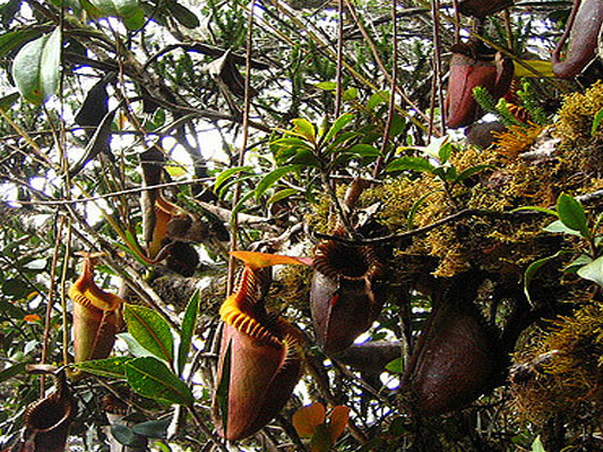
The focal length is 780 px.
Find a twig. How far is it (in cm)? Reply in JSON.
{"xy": [432, 227], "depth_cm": 75.9}
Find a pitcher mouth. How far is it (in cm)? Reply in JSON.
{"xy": [345, 261], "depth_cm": 82.2}
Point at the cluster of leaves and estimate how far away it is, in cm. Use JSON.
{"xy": [587, 235], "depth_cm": 65.6}
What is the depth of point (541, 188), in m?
0.779
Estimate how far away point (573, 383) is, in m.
0.742
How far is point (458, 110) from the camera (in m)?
0.974
